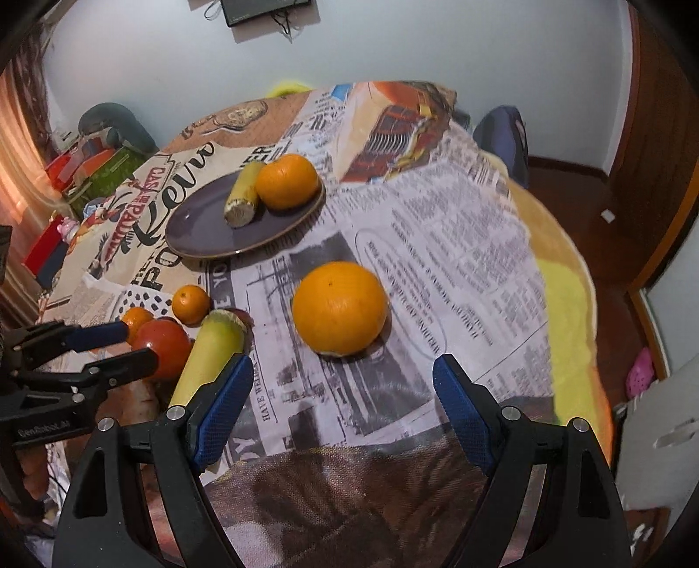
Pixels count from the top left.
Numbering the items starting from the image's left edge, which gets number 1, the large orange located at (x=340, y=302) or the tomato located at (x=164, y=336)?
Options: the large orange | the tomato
the tomato
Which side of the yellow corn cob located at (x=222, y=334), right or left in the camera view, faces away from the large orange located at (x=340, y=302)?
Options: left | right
left
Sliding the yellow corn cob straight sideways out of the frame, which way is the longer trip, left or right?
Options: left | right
right
